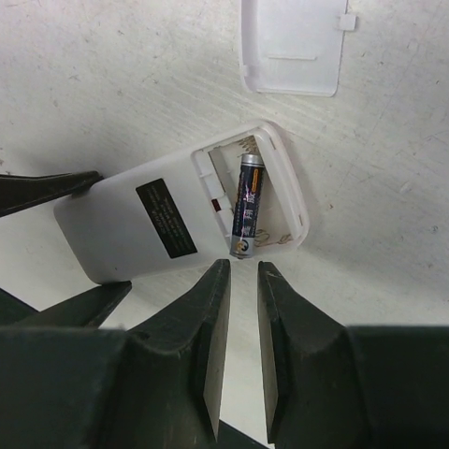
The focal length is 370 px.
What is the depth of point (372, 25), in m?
0.12
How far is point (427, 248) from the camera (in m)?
0.15
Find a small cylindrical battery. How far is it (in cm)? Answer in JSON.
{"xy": [253, 166], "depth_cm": 14.7}
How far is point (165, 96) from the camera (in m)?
0.16
